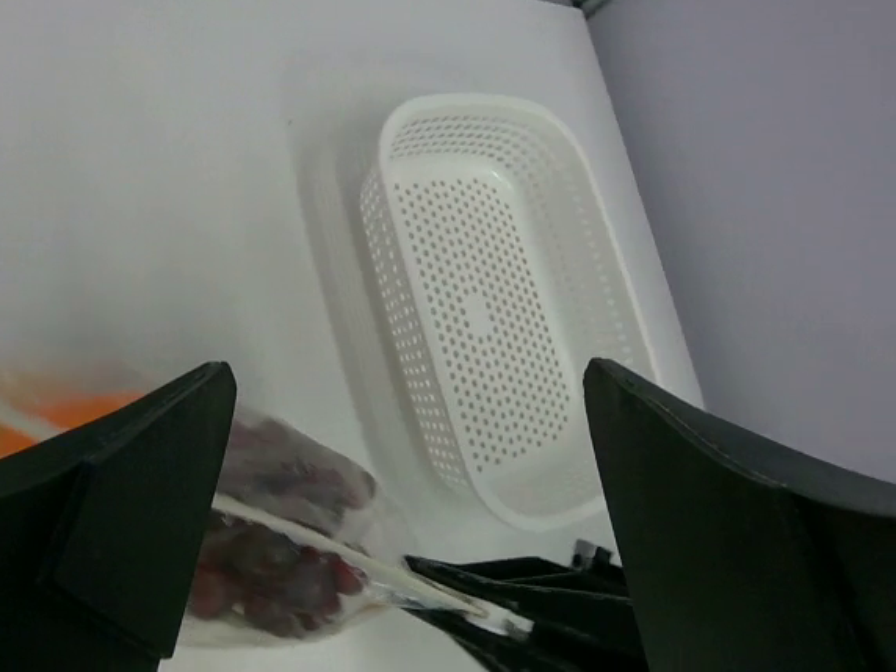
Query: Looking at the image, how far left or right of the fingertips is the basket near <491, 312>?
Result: right: 8.0 cm
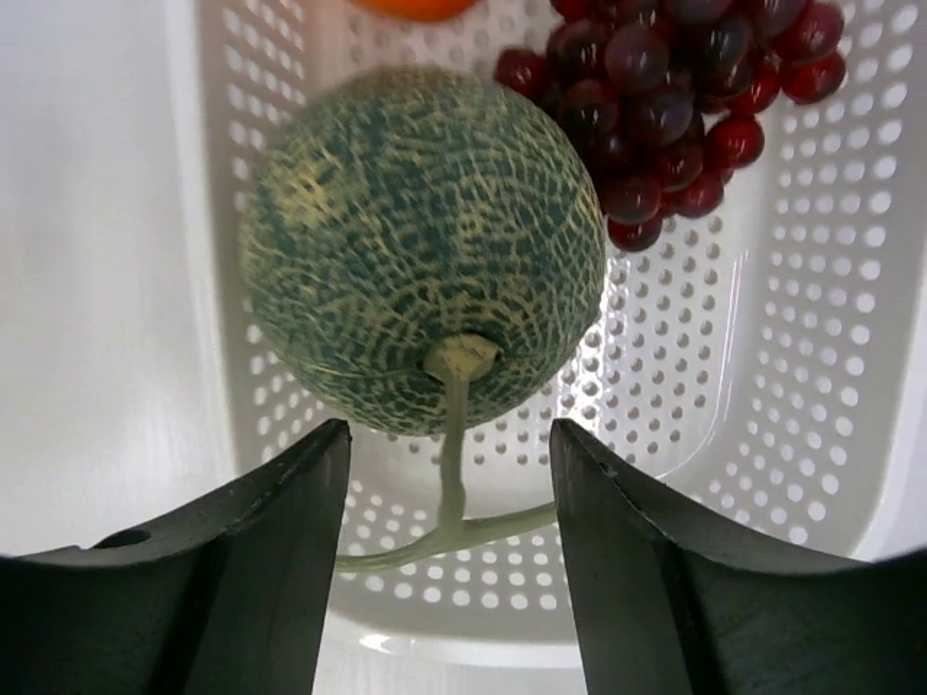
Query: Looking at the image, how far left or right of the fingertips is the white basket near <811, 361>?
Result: right: 14.4 cm
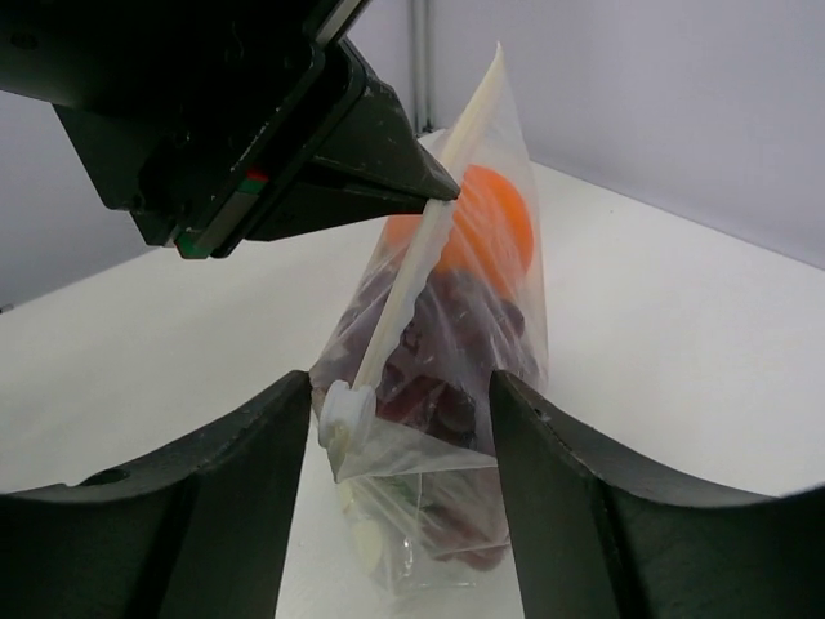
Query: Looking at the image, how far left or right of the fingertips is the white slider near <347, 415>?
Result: left: 1.2 cm
